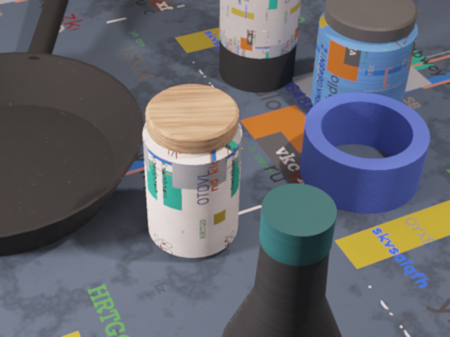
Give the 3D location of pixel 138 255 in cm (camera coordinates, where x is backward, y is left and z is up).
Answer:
(-59.8, 6.6, -6.7)

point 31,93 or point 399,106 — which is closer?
point 399,106

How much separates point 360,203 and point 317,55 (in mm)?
153

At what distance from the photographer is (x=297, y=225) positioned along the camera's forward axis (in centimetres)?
30.3

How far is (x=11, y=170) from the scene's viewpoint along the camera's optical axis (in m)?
0.662

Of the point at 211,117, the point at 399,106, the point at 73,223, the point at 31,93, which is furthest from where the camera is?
the point at 31,93

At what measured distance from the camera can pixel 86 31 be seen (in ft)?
2.753

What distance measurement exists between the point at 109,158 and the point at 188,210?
14.6 cm

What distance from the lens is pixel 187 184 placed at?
54.1cm

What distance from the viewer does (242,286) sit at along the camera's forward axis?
0.578 m

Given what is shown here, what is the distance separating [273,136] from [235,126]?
0.585 feet

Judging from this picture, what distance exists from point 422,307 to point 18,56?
423 millimetres

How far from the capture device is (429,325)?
0.555 m

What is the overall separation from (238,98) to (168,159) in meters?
0.237

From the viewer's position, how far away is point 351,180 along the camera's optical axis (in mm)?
617

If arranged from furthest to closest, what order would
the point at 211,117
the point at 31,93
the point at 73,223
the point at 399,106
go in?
the point at 31,93
the point at 399,106
the point at 73,223
the point at 211,117

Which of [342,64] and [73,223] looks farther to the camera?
[342,64]

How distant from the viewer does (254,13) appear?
70.3 centimetres

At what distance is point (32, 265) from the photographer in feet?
1.932

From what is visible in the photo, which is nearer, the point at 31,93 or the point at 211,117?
the point at 211,117

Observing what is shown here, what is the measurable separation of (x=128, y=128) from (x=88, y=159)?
44 mm

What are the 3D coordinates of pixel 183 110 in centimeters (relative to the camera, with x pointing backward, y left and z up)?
(-54.0, 2.8, 4.0)

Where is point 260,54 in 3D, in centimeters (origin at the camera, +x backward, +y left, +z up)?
(-73.1, -3.3, 10.7)
